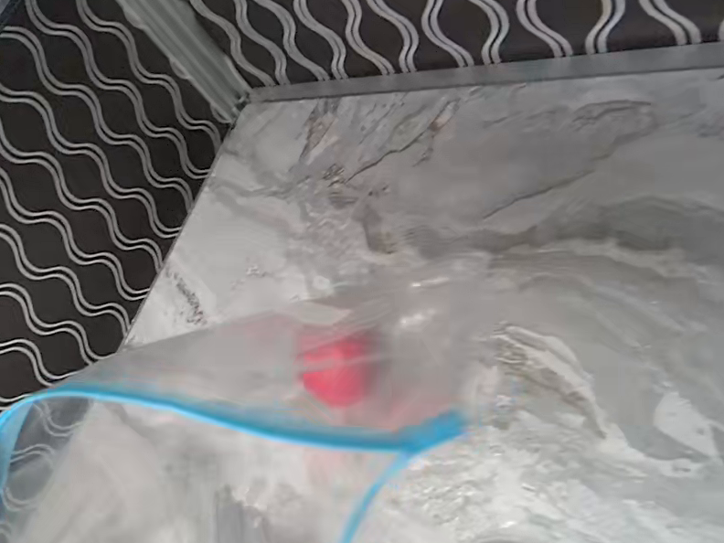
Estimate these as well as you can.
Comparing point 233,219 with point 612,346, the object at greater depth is point 233,219.
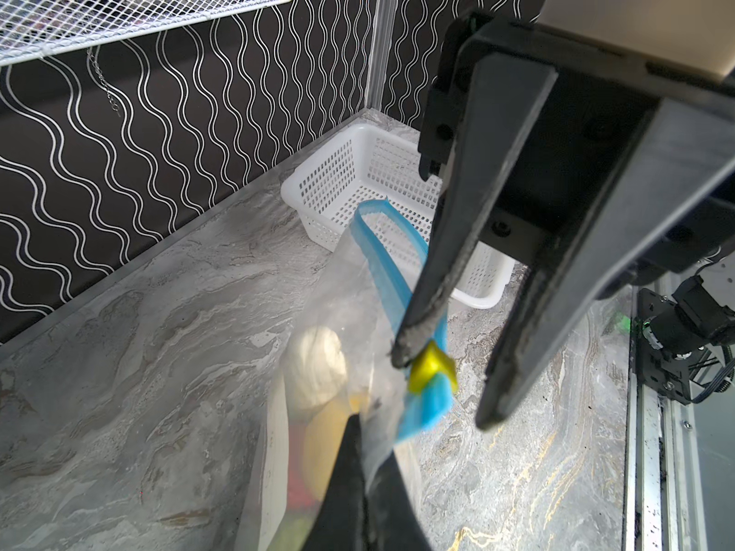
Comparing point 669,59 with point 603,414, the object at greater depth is point 603,414.
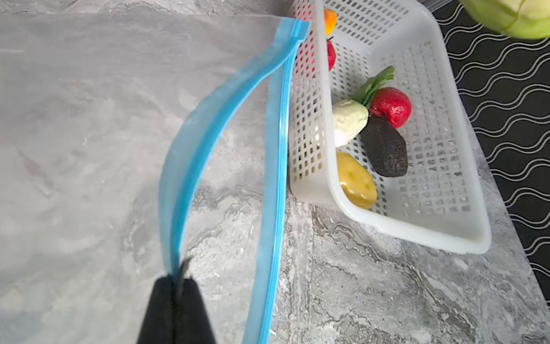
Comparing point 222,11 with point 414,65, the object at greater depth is point 414,65.
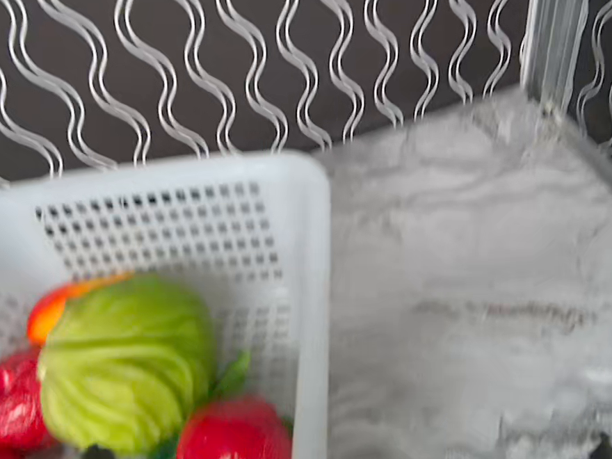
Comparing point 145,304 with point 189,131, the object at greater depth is point 189,131.
